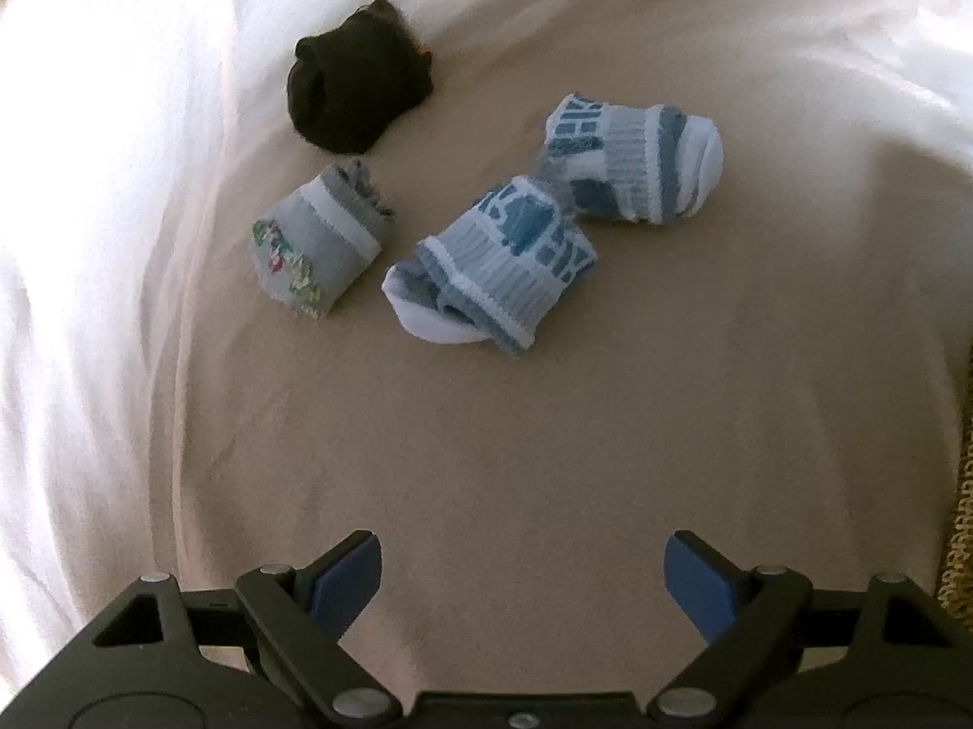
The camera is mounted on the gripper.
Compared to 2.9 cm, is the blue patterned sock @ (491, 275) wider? Yes
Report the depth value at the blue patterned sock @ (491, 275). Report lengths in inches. 7.5 in
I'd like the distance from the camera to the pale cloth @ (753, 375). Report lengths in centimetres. 20.9 cm
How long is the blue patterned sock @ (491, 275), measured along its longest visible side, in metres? 0.072 m
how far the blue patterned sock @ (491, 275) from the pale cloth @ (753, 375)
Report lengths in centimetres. 11.2 cm
